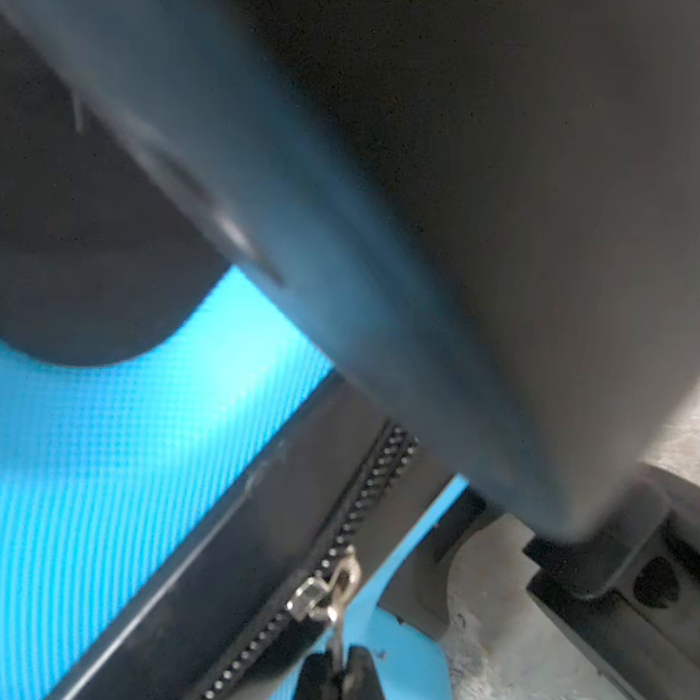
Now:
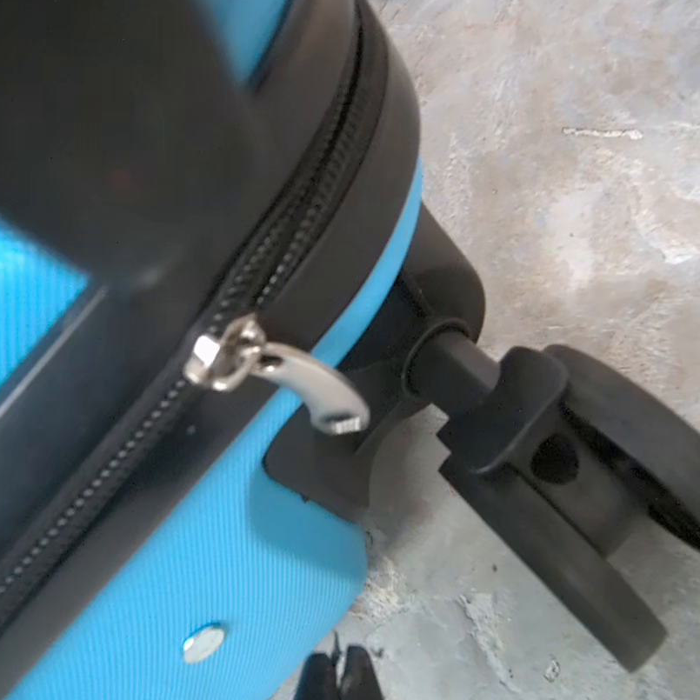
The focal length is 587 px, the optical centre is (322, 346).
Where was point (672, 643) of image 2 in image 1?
out of view
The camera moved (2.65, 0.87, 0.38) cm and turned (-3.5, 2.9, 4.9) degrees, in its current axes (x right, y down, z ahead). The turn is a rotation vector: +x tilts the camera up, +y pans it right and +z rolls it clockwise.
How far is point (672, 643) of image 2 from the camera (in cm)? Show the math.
In image 1: out of view, so can't triangulate
Estimated depth ≈ 14.4 cm
